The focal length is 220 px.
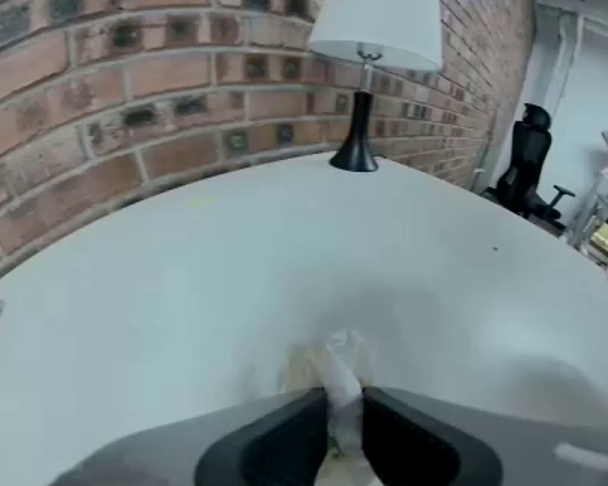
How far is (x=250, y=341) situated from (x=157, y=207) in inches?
10.06

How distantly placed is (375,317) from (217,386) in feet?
0.36

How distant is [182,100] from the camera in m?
0.30

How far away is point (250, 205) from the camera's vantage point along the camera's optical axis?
0.935 ft

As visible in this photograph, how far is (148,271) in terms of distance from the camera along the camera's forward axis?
18.8cm

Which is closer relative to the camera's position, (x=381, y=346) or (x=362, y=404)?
(x=362, y=404)

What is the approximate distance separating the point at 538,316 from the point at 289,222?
0.27 meters

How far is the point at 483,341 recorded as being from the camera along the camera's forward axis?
0.12m

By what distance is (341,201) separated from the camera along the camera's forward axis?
0.30 meters

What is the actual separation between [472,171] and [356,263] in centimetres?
194.5

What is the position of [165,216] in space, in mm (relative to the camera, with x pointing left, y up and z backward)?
(174, 37, -269)

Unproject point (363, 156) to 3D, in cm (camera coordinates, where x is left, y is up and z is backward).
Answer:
(-10.7, 16.3, -40.2)

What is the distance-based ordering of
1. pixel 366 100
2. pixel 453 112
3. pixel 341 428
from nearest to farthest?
pixel 341 428 → pixel 366 100 → pixel 453 112

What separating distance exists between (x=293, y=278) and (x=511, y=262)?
248mm

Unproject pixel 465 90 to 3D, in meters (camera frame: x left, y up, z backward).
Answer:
(-0.723, 0.754, -0.821)

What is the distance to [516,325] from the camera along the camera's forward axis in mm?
130

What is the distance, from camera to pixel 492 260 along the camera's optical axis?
198 mm

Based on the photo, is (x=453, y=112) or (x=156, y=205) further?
(x=453, y=112)

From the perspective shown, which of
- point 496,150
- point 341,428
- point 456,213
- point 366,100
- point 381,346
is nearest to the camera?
point 341,428

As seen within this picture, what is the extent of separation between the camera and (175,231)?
240 mm

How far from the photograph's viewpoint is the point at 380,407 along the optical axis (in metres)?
0.07

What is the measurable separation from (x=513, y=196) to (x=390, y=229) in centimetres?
197.7

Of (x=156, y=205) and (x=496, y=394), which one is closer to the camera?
(x=496, y=394)
